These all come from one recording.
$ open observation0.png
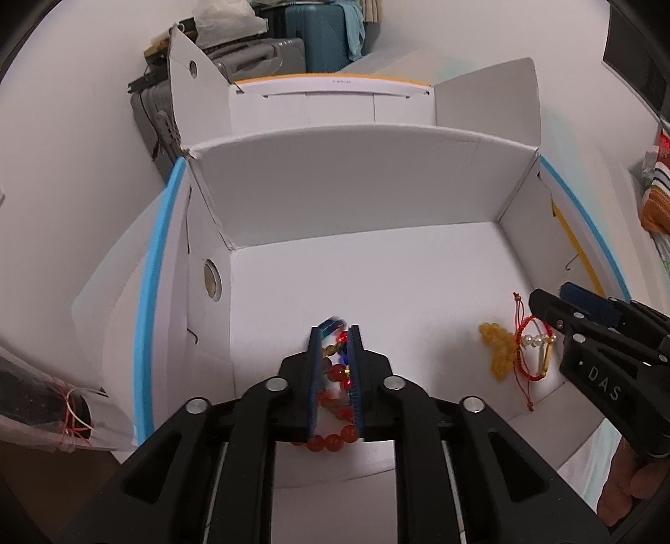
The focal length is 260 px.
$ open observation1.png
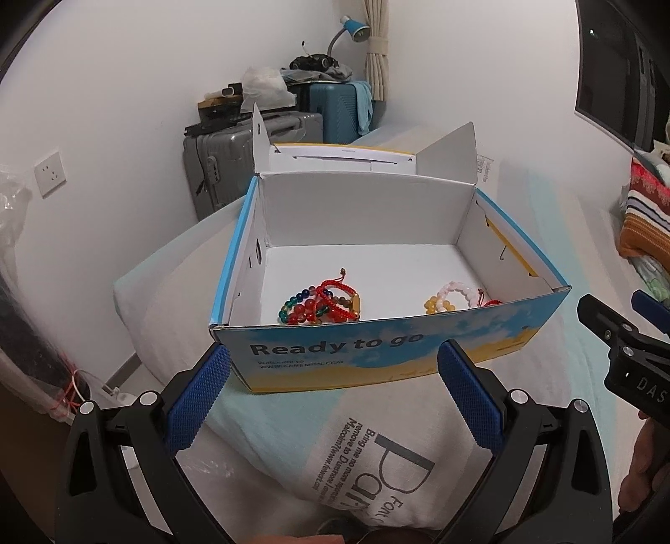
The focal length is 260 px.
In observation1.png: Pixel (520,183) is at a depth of 77.9 cm.
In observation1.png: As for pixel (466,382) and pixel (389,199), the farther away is pixel (389,199).
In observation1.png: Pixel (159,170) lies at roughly 62.2 cm from the camera.
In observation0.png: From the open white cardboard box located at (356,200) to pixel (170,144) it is 49.3 cm.
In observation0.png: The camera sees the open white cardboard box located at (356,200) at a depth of 22.4 cm.
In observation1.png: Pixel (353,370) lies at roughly 21.1 cm from the camera.
